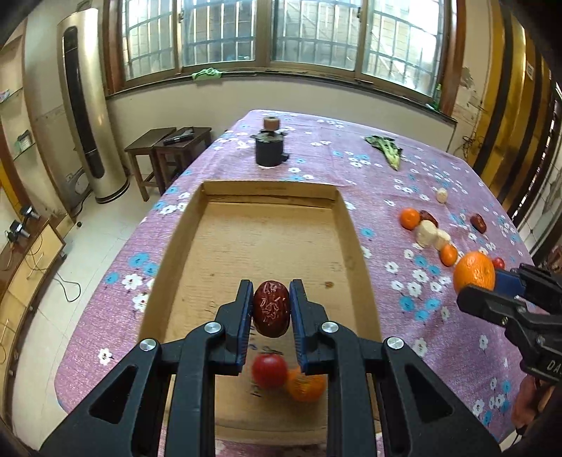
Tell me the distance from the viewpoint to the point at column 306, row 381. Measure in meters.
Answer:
0.135 meters
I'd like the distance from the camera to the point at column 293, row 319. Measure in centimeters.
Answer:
9.3 centimeters
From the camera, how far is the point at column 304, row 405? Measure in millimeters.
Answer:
140 millimeters
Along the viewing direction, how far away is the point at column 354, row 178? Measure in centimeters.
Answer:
39.3 centimeters
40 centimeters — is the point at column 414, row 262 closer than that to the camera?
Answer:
yes
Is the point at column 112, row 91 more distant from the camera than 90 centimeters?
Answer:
yes
